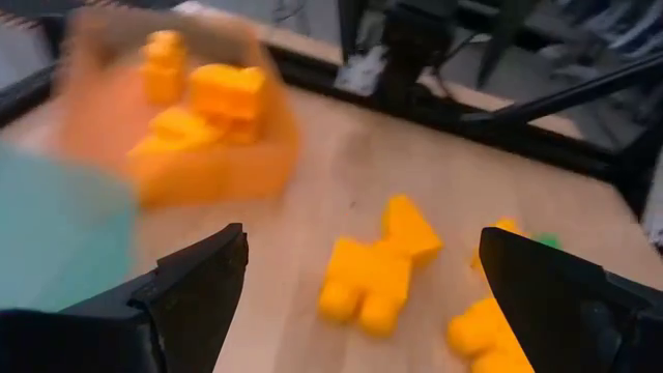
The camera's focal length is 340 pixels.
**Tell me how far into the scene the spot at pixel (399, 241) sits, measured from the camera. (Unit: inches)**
Looks like 11.5 in.

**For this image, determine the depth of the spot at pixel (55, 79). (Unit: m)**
Looks like 0.354 m.

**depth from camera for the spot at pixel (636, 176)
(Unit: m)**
Somewhere near 0.485 m.

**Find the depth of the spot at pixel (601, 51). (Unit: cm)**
Looks like 325.1 cm.

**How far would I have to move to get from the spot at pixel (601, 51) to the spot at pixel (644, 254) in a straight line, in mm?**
My estimate is 3888 mm.

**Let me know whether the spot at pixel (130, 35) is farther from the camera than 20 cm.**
yes

